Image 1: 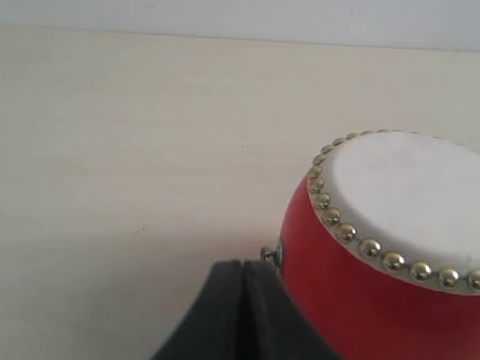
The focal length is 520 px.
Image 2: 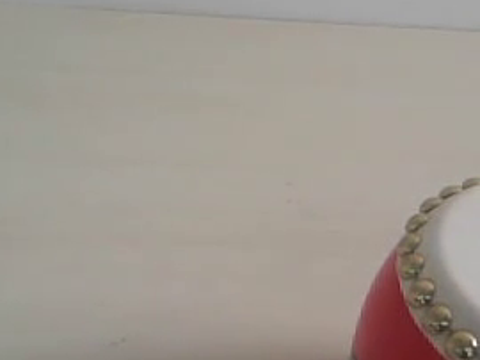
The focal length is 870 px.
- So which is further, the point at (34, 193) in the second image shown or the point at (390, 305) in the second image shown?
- The point at (34, 193) in the second image shown.
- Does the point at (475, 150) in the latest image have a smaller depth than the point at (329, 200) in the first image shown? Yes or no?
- No.
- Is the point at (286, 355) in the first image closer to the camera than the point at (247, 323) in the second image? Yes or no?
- Yes.
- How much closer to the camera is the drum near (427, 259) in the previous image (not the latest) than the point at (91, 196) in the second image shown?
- 22.9 centimetres.
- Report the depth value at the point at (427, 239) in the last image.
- 26.9 centimetres.
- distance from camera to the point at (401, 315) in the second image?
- 25.8 centimetres.
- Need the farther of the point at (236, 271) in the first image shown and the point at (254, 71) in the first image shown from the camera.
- The point at (254, 71) in the first image shown.
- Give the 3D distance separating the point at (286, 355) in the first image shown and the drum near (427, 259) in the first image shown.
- 16.7 centimetres.
